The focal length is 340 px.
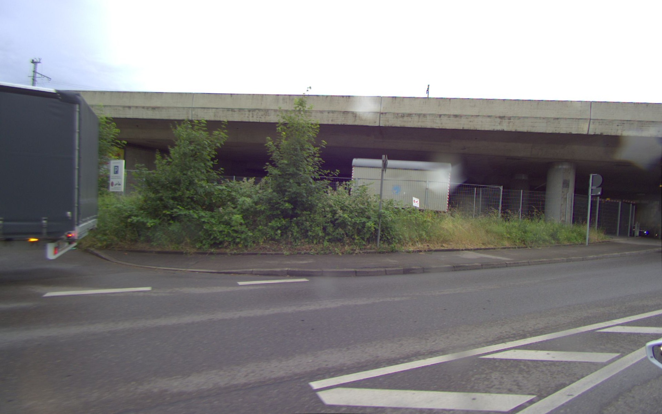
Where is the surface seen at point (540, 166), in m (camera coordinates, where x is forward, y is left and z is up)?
(26.53, -16.17, 3.20)

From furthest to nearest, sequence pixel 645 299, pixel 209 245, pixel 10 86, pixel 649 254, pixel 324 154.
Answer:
pixel 324 154, pixel 649 254, pixel 209 245, pixel 645 299, pixel 10 86

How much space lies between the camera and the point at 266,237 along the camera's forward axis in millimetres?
9905

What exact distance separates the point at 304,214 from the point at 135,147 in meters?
25.5

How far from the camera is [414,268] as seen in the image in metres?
8.45

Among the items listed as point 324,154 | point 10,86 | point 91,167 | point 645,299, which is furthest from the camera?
point 324,154

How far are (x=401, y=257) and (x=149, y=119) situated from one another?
2330 centimetres

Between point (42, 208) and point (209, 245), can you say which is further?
point (209, 245)

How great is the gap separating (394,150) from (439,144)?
3.43 m

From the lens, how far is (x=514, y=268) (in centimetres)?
915

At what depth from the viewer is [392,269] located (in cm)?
818

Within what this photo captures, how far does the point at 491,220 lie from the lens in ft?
48.2

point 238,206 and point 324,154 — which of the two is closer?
point 238,206

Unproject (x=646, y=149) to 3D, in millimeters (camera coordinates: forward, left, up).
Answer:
(20496, -18907, 3483)

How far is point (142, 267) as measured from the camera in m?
7.55

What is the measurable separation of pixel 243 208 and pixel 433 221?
261 inches

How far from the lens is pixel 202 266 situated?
7.76m

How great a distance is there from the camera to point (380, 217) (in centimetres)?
1077

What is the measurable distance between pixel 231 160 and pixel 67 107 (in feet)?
112

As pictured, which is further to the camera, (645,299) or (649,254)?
(649,254)

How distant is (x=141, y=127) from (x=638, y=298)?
96.6 ft

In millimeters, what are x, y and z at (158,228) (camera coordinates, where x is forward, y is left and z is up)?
(9718, 5011, -530)

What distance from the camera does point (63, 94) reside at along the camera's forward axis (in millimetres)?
5858
